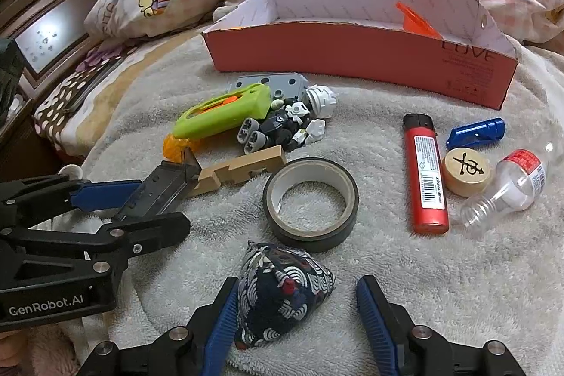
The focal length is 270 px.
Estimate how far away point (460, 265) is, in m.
0.112
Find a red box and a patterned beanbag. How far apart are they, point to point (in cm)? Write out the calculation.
Red box: at (360, 53), depth ~ 17.4 cm
Patterned beanbag: at (281, 291), depth ~ 9.3 cm
Offset in the image plane ~ 16.1 cm
Depth offset = 17.4 - 9.3 = 8.1 cm
Distance = sqrt(offset in the image plane**2 + depth offset**2) = sqrt(16.1**2 + 8.1**2) = 18.0 cm
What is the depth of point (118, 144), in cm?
20.9
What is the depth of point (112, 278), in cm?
8.0
